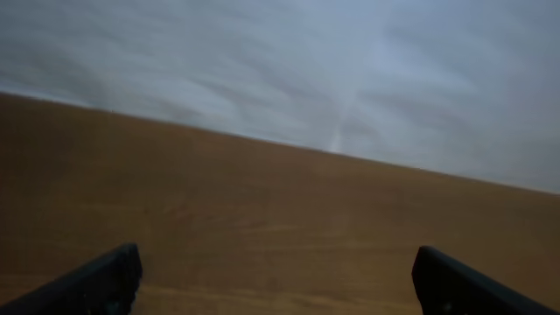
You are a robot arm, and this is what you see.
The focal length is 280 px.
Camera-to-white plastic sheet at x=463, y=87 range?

24.9 inches

